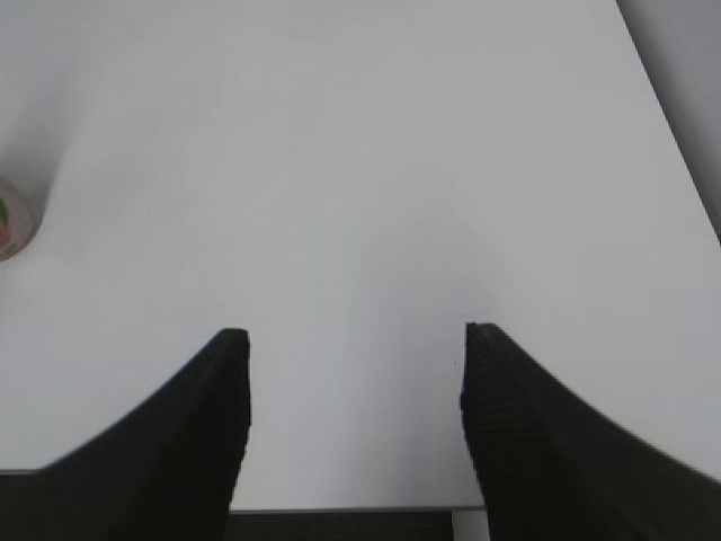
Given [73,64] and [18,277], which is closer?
[18,277]

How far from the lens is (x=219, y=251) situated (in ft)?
1.366

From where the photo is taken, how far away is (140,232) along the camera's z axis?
0.429 metres

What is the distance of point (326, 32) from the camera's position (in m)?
0.552

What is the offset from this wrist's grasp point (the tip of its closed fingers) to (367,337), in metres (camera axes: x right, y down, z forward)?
(0.004, 0.034, 0.252)

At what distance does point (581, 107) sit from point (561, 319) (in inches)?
8.23

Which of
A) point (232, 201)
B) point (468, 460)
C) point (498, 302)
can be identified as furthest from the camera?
point (232, 201)

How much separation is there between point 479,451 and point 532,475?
1.13 inches

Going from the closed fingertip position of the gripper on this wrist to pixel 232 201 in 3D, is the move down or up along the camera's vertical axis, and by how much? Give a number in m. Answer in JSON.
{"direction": "up", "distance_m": 0.065}

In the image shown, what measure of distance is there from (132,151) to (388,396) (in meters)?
0.303

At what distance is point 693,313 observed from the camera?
1.226 ft

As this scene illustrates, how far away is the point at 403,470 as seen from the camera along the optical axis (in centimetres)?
32.7

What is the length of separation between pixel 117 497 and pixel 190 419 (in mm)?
20

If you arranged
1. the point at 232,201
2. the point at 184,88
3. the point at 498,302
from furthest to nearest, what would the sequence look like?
the point at 184,88 → the point at 232,201 → the point at 498,302

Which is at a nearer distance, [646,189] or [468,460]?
[468,460]

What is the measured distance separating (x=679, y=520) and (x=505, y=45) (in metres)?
0.534

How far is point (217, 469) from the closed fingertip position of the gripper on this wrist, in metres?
0.037

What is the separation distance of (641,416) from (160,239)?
0.353 metres

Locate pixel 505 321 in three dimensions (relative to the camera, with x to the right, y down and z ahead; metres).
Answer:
(0.096, 0.049, 0.376)

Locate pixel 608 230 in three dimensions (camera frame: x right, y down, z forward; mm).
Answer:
(182, -15, 413)

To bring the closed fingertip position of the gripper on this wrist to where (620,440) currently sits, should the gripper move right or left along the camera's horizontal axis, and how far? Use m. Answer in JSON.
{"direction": "right", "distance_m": 0.036}

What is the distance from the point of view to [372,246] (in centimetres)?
41.4

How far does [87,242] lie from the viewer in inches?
16.73

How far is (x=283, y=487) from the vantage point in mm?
325

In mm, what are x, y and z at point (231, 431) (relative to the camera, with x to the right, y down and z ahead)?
(-24, 34, 103)

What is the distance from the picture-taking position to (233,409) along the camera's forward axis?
10.5 centimetres

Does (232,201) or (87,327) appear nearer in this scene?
(87,327)
